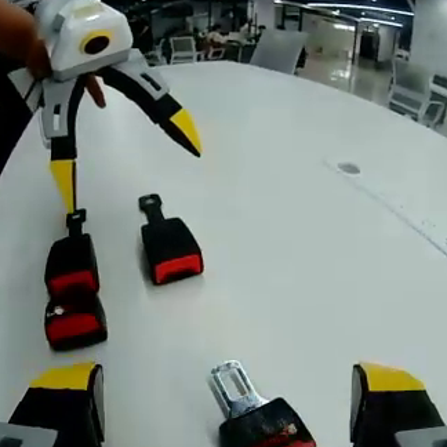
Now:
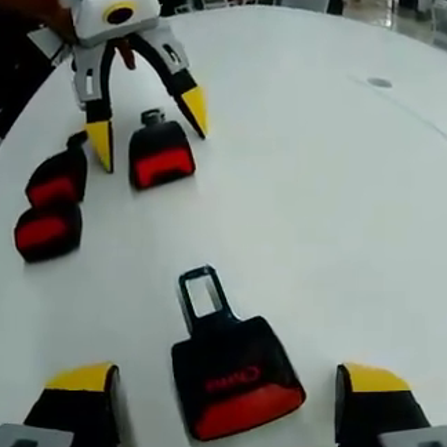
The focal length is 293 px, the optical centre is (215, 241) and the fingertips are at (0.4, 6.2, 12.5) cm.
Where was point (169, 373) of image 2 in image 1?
out of view
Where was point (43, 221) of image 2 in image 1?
[75, 316]
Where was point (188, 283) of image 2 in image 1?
[219, 375]
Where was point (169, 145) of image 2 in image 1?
[179, 245]
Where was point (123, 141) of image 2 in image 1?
[126, 227]
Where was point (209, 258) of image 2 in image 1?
[232, 354]
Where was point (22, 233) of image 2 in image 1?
[54, 326]
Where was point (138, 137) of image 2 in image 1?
[150, 234]
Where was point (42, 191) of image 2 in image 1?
[62, 282]
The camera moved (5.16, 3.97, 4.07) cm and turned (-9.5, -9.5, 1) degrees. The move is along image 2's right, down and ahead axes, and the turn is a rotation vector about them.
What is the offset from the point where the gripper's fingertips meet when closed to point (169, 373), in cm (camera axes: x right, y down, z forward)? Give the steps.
Same point in image 1: out of view, so can't triangulate
Estimated depth ≈ 13.6 cm
Right of the camera ≈ -2.4 cm
Down from the camera ≈ 6.7 cm
From the fingertips = (right, down, depth) - fingertips = (-2.4, 6.7, 13.6) - (0.4, 6.2, 12.5) = (-2.8, 0.5, 1.1) cm
If I closed now, would that point be between the fingertips? maybe
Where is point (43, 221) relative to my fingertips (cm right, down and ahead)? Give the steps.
Same point in image 1: (75, 316)
Lens distortion: too large to triangulate
Estimated depth ≈ 18.3 cm
Right of the camera ≈ -12.3 cm
Down from the camera ≈ -1.4 cm
From the fingertips = (right, down, depth) - fingertips = (-12.3, -1.4, 18.3) - (0.4, 6.2, 12.5) = (-12.7, -7.6, 5.8) cm
If I closed now, would that point be between the fingertips? no
